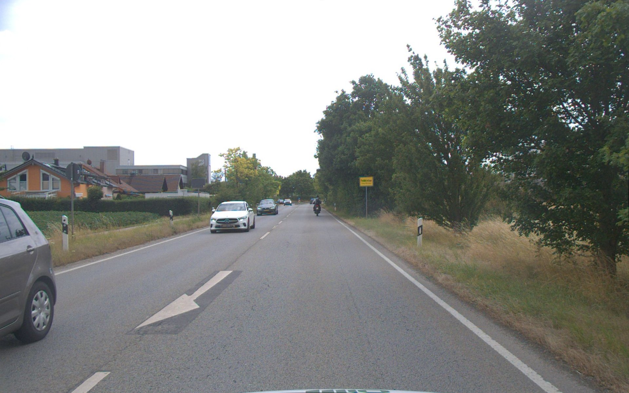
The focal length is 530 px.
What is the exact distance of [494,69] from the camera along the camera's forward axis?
958cm

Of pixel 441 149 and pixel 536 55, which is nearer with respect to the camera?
pixel 536 55

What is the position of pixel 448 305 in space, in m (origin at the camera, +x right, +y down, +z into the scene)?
(1.84, 1.52, 7.54)

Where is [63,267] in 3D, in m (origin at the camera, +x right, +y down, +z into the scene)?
(-3.05, 0.84, 6.30)

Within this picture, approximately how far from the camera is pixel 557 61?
8.25m

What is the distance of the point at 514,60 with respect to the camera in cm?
855

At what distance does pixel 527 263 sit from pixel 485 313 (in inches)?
168

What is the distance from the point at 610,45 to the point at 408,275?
219 inches

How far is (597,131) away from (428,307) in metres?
4.08

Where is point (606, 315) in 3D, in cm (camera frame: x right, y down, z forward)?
(337, 137, 623)

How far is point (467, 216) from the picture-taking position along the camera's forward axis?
19.5 m

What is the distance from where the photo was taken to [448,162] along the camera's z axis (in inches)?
745

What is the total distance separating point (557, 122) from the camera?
32.6ft

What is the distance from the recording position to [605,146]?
6554 millimetres

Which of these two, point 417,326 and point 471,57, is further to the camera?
point 471,57

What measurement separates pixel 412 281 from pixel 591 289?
118 inches

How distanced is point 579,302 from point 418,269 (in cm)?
444

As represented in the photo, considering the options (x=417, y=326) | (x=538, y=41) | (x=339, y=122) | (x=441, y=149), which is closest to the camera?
(x=417, y=326)

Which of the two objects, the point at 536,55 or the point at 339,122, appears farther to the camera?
the point at 339,122

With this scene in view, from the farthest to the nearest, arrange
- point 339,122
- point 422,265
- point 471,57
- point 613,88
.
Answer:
point 339,122
point 422,265
point 471,57
point 613,88

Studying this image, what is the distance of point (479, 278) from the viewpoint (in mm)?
8607

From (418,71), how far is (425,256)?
9.06 m

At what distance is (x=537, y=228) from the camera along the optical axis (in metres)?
10.3
